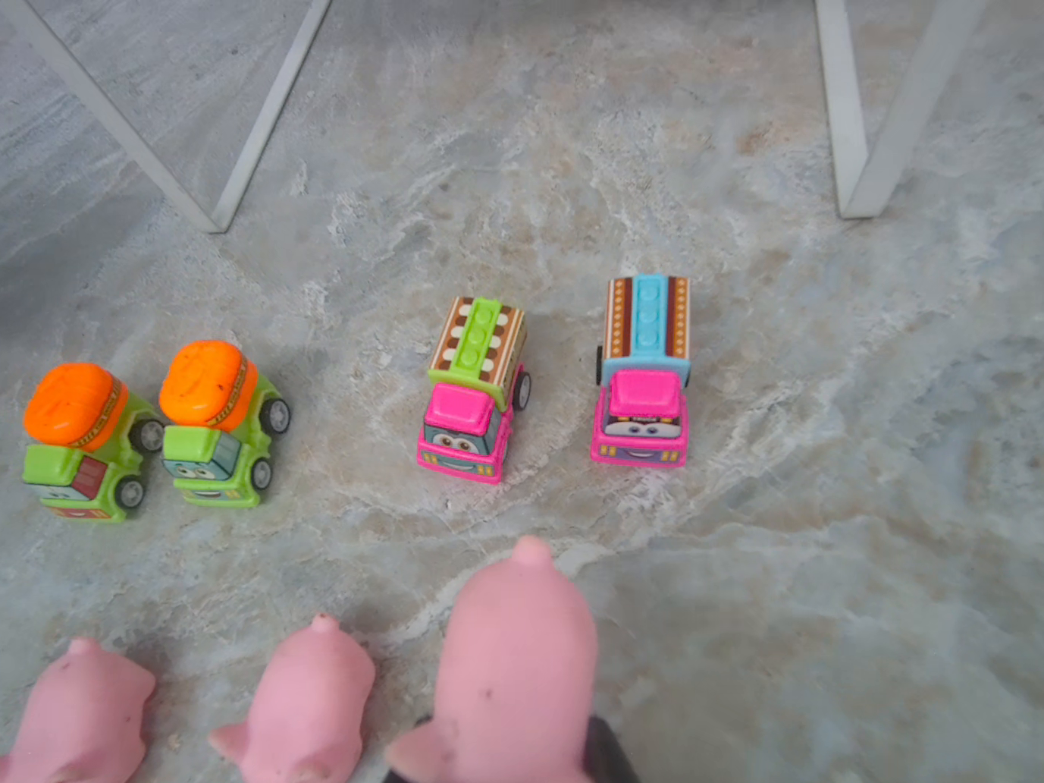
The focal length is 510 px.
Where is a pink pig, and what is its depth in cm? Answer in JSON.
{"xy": [76, 753], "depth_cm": 14.3}
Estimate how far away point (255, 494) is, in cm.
18.3
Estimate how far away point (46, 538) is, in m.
0.20
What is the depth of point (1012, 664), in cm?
13.1
